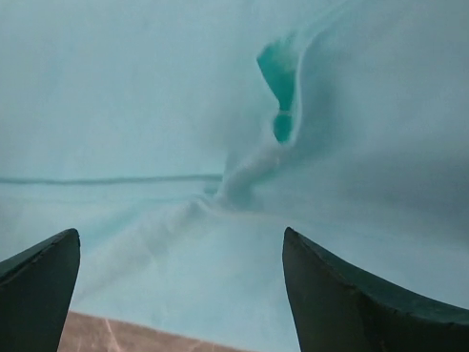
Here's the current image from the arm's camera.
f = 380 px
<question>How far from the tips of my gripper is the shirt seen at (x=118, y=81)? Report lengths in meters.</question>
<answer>0.111</answer>
